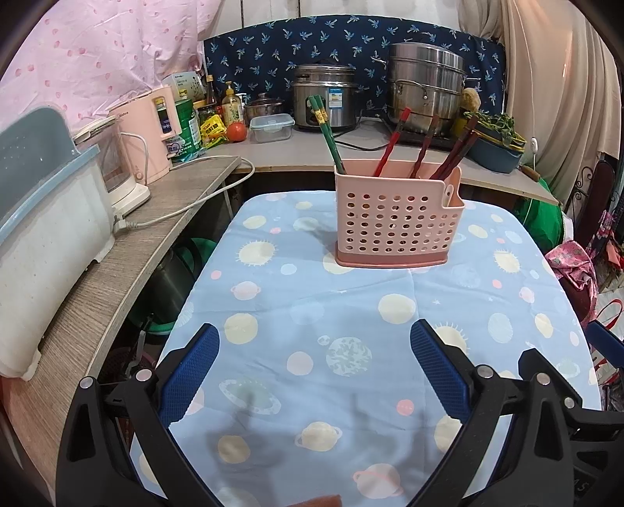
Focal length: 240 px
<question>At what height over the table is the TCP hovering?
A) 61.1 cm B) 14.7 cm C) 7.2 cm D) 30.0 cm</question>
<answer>B</answer>
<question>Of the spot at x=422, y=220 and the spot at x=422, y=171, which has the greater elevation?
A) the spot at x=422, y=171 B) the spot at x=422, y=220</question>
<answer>A</answer>
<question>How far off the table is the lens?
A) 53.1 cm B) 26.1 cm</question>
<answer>B</answer>
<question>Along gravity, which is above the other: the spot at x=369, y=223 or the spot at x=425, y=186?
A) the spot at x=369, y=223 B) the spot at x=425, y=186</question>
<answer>B</answer>
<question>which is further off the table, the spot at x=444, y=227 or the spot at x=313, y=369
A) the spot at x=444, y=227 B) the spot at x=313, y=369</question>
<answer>A</answer>
